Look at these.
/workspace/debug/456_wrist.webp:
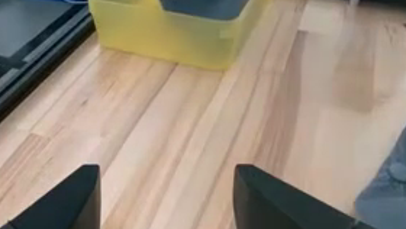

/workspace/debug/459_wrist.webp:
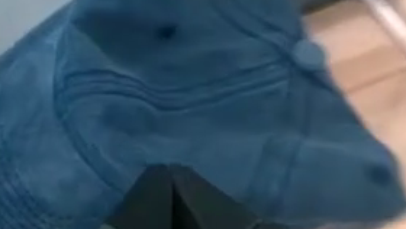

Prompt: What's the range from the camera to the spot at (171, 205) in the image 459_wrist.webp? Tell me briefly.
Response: Estimated at 0.086 meters.

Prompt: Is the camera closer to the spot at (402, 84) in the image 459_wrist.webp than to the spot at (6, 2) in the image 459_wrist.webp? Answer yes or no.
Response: Yes.

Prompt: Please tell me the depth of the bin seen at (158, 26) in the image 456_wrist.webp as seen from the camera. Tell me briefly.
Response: Estimated at 0.530 meters.

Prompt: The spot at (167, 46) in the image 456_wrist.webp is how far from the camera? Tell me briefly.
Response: It's roughly 0.545 meters from the lens.

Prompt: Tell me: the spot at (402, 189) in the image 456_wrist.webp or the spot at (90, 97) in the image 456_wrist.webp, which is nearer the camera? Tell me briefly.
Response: The spot at (402, 189) in the image 456_wrist.webp, by the look of it.

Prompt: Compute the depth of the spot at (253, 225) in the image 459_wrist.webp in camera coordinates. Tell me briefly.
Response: The camera is 0.076 meters from the spot at (253, 225) in the image 459_wrist.webp.

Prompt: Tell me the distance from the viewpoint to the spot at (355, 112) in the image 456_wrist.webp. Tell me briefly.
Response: I'd say 0.499 meters.

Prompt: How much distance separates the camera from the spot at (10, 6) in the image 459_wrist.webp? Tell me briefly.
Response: The camera is 1.443 meters from the spot at (10, 6) in the image 459_wrist.webp.

